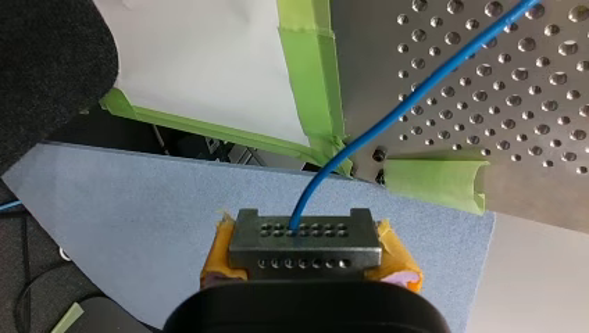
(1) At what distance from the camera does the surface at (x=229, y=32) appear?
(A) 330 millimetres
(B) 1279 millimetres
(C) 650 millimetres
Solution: A
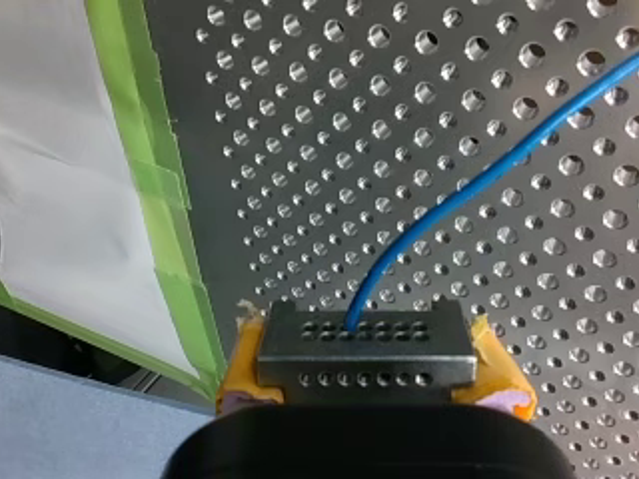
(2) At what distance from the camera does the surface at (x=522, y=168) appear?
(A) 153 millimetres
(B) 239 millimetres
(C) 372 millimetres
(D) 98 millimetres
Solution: B
